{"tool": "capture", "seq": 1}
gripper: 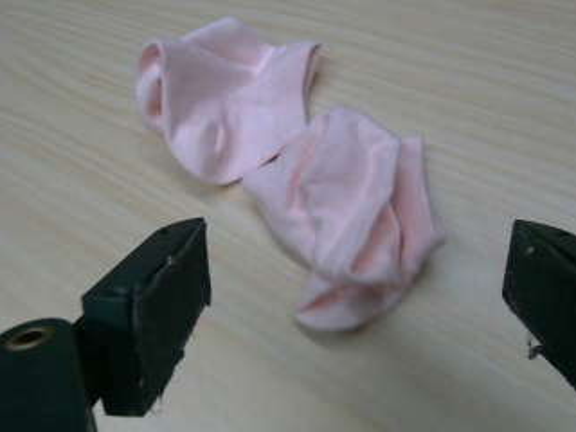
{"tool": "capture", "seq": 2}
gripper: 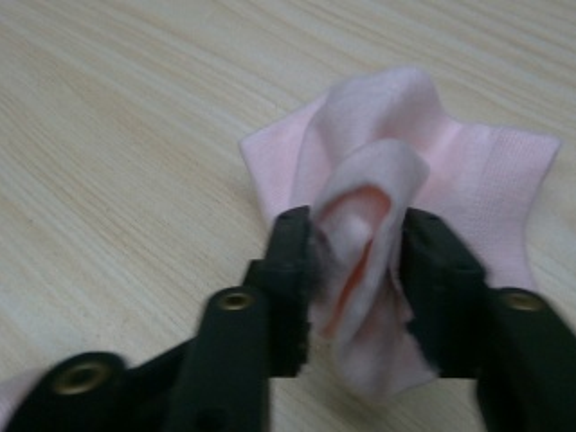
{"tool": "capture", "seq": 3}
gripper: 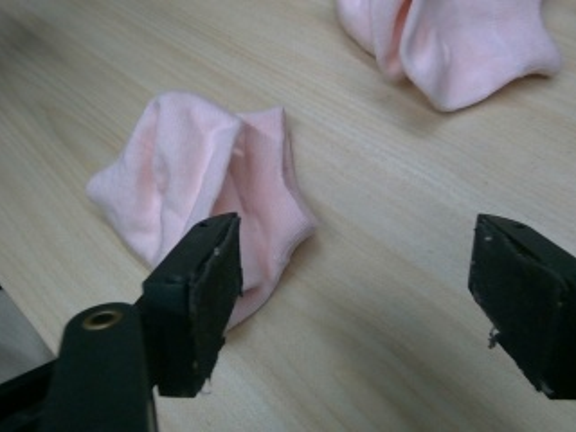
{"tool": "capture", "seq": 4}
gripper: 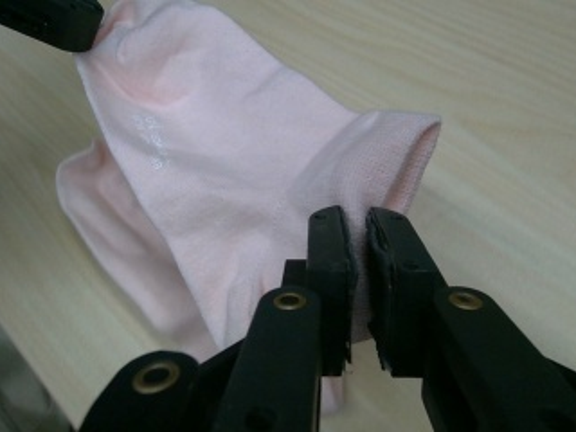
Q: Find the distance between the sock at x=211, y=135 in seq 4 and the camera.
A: 0.148 meters
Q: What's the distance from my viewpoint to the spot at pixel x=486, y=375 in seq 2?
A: 0.065 meters
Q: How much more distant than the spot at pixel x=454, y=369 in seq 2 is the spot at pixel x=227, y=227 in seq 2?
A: 0.066 meters
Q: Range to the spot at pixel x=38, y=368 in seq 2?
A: 0.130 meters
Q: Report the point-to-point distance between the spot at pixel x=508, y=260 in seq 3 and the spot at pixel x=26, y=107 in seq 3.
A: 0.243 meters
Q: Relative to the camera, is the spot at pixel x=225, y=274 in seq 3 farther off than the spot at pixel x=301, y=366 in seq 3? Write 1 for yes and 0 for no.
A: 0
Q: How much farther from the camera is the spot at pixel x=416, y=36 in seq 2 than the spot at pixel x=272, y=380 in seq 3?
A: 0.022 meters
